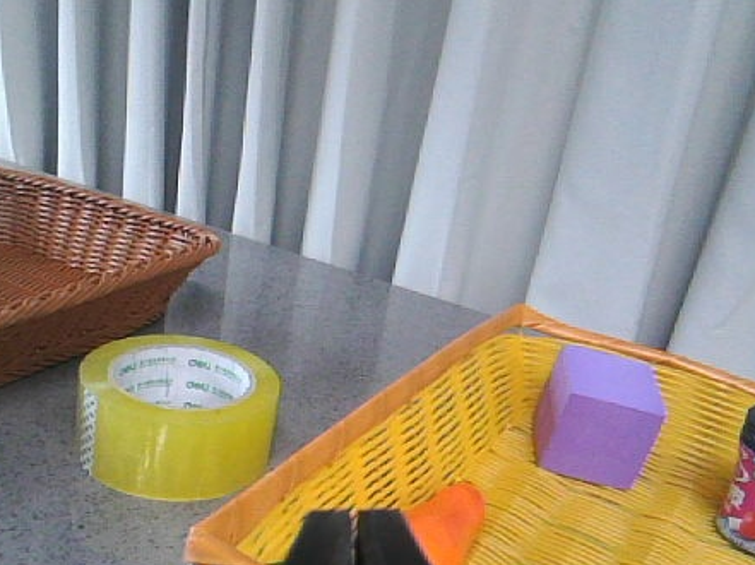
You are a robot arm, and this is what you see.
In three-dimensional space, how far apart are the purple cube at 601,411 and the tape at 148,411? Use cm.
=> 25.8
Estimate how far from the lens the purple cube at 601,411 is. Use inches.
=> 19.5
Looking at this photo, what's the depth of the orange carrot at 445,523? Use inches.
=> 15.7
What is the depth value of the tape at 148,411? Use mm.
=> 432
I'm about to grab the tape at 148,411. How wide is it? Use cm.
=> 10.4
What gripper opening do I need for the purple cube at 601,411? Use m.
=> 0.076
